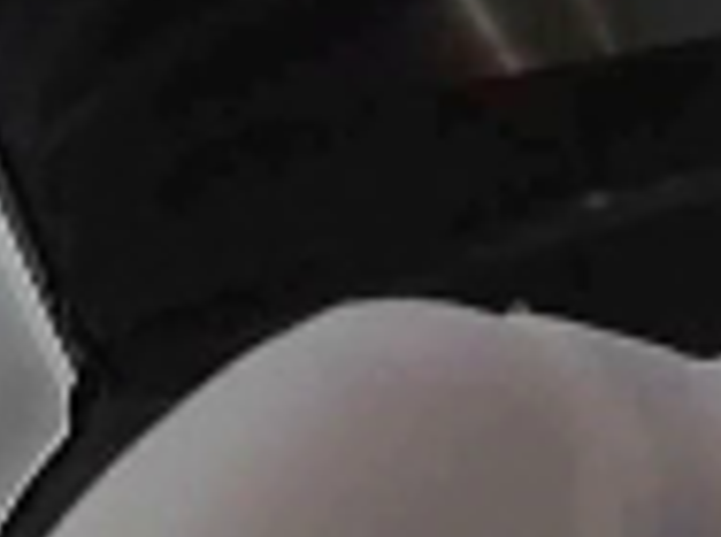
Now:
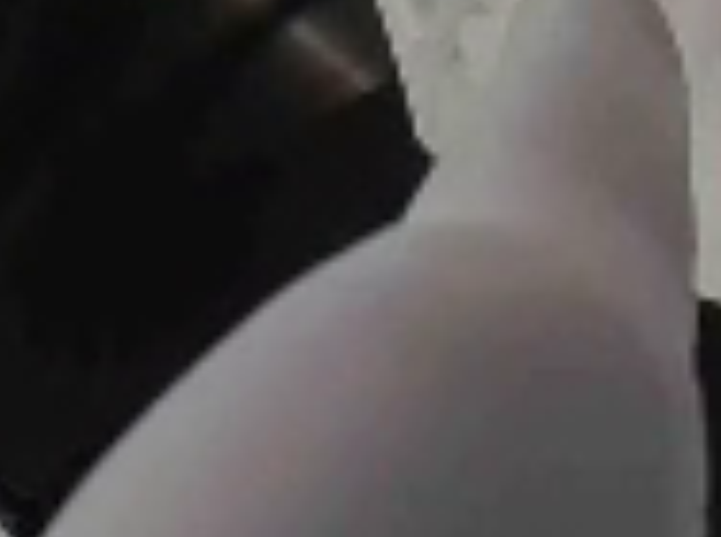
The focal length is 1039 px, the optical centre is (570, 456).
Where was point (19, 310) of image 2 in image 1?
[136, 153]
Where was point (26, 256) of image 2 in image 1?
[156, 105]
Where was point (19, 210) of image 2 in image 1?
[160, 58]
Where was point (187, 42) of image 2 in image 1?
out of view
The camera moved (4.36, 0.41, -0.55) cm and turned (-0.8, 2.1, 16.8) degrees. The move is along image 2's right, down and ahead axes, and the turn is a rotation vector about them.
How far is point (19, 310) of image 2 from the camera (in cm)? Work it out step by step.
Same point in image 1: (136, 153)
Lens distortion: too large to triangulate
Depth by eye ≈ 135.2 cm
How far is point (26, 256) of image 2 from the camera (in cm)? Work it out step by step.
Same point in image 1: (156, 105)
Lens distortion: too large to triangulate
Depth by eye ≈ 131.3 cm
